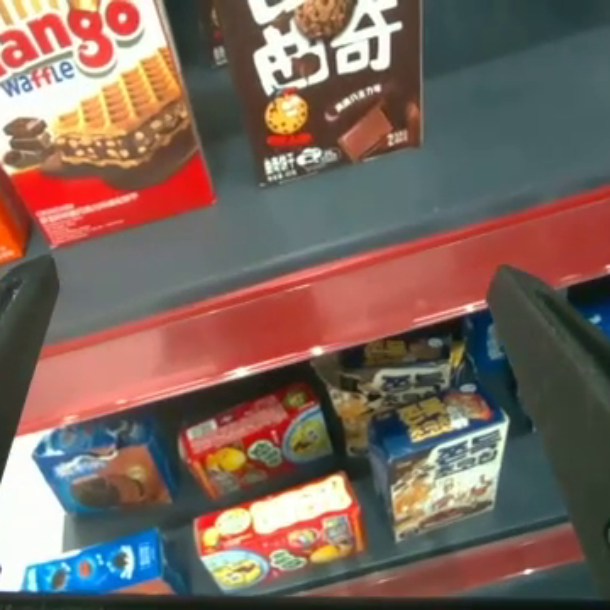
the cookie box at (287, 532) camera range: 51.0 centimeters
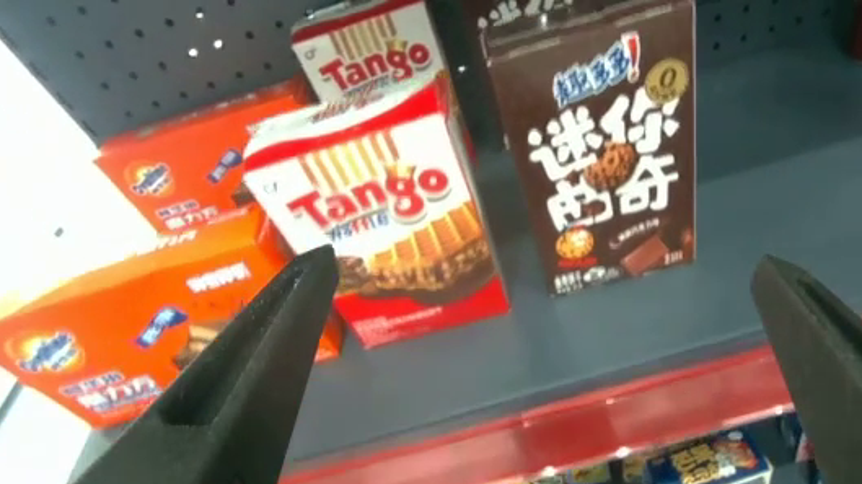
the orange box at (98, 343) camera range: 30.3 centimeters
